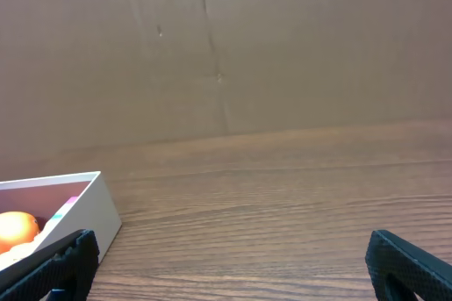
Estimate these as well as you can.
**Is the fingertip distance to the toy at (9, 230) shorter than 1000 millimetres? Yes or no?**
Yes.

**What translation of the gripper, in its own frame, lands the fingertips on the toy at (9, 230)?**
277 millimetres to the left, 177 millimetres down, 202 millimetres forward.

